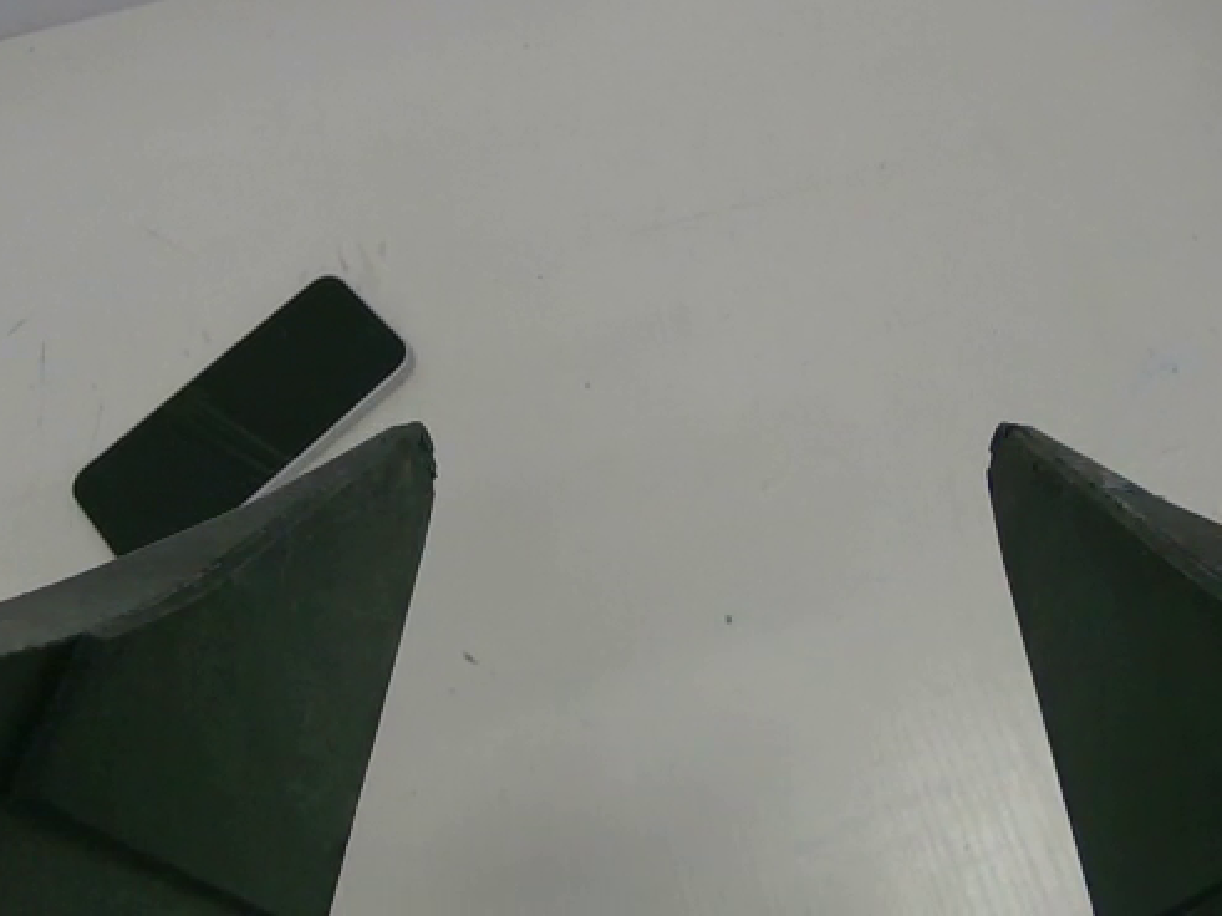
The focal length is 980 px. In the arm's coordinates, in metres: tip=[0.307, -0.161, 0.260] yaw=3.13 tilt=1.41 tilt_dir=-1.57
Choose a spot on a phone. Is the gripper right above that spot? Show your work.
Phone: at (242, 414)
Going straight down, the gripper lands at: (763, 715)
Offset right in the picture ≈ -0.226 m
Offset up in the picture ≈ 0.124 m
Picture right, in the arm's axes = (cos(yaw), sin(yaw)) = (cos(3.13), sin(3.13)) = (-1.000, 0.012)
Picture up, in the arm's axes = (-sin(yaw), cos(yaw)) = (-0.012, -1.000)
Move = offset right × picture right + offset up × picture up = -0.226 × (-1.000, 0.012) + 0.124 × (-0.012, -1.000) = (0.225, -0.127) m
New position = tip + move = (0.307, -0.161) + (0.225, -0.127) = (0.532, -0.288) m
Distance to move = √(0.225² + (-0.127)²) = 0.258 m
Lined up (within 0.02 m)? 0.258 ≥ 0.02, so no
